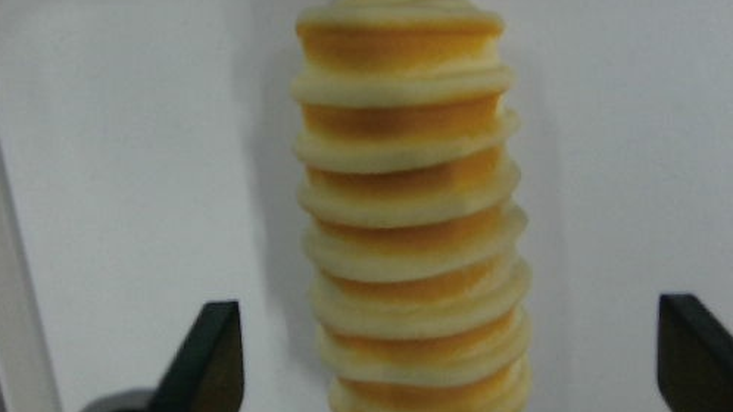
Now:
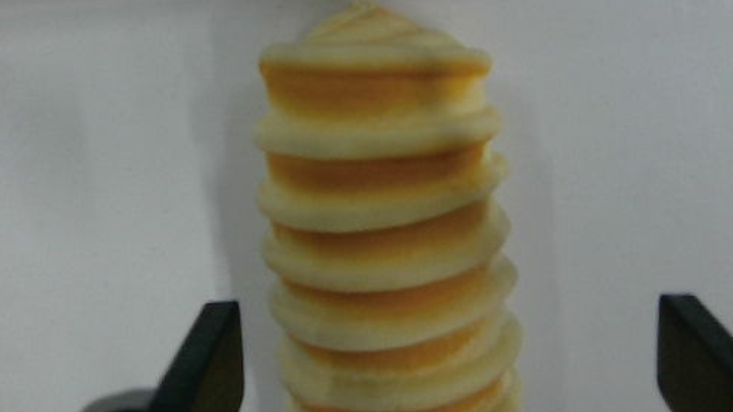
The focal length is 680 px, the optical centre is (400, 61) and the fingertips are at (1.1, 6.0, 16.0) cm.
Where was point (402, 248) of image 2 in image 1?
[425, 188]
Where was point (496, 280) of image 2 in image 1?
[509, 222]
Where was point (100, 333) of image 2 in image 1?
[148, 278]
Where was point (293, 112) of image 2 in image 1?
[327, 67]
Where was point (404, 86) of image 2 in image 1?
[426, 42]
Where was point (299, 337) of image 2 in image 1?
[331, 272]
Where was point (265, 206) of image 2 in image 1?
[301, 153]
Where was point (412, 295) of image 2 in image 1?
[434, 230]
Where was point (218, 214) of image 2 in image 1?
[255, 166]
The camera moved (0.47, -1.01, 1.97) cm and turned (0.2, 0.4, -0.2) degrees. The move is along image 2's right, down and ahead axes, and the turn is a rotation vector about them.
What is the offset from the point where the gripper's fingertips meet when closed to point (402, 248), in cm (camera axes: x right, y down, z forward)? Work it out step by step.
Match in image 1: (425, 188)
Lens distortion: small
Without the rotation = (425, 188) rotated by (-0.2, -0.4, 0.2) degrees = (420, 191)
Shift in y = 191 - 248 = -57 px
Pixels from centre = 191 - 61 = 130 px
Depth = (focal length * move down - pixels from centre * move ahead) / shift = (680 * (-1.01) - 130 * 1.97) / (-57) = (-686.8 - 256.1) / (-57) = -942.9 / (-57) = 16.5 cm
Right of the camera = (x - centre x) * depth / focal length = (402 - 400) * 16.5 / 680 = 0.0 cm
Down from the camera = (y - centre y) * depth / focal length = (248 - 61) * 16.5 / 680 = 4.5 cm
Offset = (right, down, depth) - fingertips = (0.0, 4.5, 16.5) - (1.1, 6.0, 16.0) = (-1.1, -1.5, 0.5) cm
Would the fingertips close on that exact spot? maybe
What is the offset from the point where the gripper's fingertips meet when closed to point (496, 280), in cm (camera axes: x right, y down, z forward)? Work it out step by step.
Match in image 1: (509, 222)
Lens distortion: small
Without the rotation = (509, 222) rotated by (-0.2, -0.4, 0.2) degrees = (504, 225)
Shift in y = 225 - 280 = -55 px
Pixels from centre = 225 - 61 = 164 px
Depth = (focal length * move down - pixels from centre * move ahead) / shift = (680 * (-1.01) - 164 * 1.97) / (-55) = (-686.8 - 323.08) / (-55) = -1009.88 / (-55) = 18.4 cm
Right of the camera = (x - centre x) * depth / focal length = (496 - 400) * 18.4 / 680 = 2.6 cm
Down from the camera = (y - centre y) * depth / focal length = (280 - 61) * 18.4 / 680 = 5.9 cm
Offset = (right, down, depth) - fingertips = (2.6, 5.9, 18.4) - (1.1, 6.0, 16.0) = (1.5, -0.1, 2.4) cm
Would the fingertips close on that exact spot? no
